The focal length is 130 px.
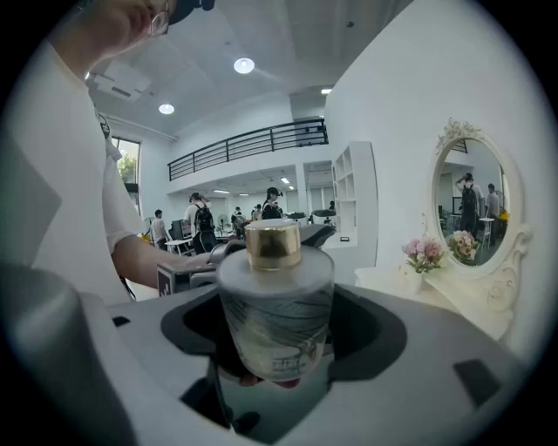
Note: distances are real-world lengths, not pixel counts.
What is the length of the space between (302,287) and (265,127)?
15.102ft

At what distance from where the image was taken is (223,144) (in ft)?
12.618

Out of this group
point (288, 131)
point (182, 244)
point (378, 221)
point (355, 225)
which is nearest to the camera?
point (378, 221)

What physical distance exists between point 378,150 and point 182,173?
19.367 feet

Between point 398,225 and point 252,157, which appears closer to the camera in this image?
point 398,225

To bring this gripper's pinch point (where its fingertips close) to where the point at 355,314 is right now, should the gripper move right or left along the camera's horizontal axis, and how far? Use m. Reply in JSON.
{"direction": "right", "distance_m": 0.056}

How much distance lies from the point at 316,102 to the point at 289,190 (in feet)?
11.227

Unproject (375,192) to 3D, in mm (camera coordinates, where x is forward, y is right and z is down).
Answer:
(1185, 1002, -304)

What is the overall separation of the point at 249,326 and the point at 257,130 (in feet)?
15.134

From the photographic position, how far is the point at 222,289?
0.075 meters

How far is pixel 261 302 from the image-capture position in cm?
6.6

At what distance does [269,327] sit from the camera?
67mm

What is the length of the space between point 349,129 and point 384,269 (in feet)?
6.367

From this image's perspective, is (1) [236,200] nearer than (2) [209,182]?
No

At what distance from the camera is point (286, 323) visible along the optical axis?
0.219ft

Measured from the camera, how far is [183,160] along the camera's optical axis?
4.231 metres

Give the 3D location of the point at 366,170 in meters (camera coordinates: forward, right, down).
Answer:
(1.175, 0.907, -0.539)

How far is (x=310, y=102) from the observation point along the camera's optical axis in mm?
3438

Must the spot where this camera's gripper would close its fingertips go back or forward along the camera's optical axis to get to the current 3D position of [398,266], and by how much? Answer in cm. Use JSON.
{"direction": "forward", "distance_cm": 60.6}

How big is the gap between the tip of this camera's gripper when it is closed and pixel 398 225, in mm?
1241

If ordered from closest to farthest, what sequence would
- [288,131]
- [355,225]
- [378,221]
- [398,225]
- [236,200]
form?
[398,225] → [378,221] → [355,225] → [288,131] → [236,200]

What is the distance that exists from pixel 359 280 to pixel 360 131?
164.1cm

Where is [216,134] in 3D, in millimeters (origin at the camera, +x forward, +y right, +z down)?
(3860, -2196, -3063)

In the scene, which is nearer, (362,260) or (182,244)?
(362,260)

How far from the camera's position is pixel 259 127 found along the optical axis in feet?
11.787

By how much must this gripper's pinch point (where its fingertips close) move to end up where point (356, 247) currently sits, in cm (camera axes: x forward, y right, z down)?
(120.4, 84.7, 23.2)

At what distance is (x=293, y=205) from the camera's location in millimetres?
5387
